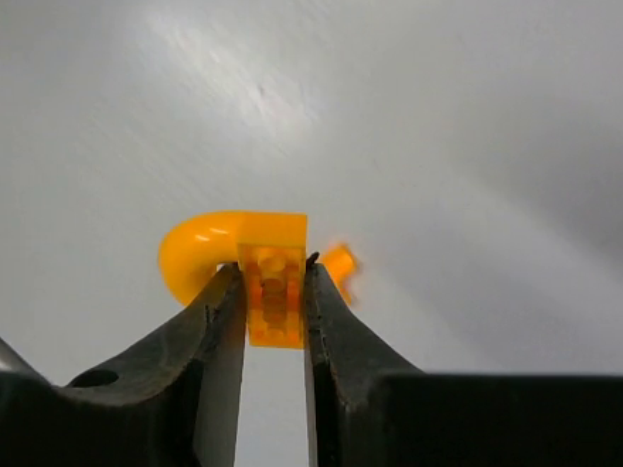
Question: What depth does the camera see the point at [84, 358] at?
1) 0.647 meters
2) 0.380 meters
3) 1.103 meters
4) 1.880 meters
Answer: 2) 0.380 meters

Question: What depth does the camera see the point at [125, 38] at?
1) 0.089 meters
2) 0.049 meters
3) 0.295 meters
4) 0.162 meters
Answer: 3) 0.295 meters

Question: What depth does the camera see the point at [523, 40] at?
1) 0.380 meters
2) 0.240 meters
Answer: 2) 0.240 meters

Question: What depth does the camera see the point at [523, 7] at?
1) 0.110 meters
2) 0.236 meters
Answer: 2) 0.236 meters

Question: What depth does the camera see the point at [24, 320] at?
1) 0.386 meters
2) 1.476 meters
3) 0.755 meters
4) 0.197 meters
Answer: 1) 0.386 meters

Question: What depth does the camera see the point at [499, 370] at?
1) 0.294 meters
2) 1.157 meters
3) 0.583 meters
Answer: 1) 0.294 meters

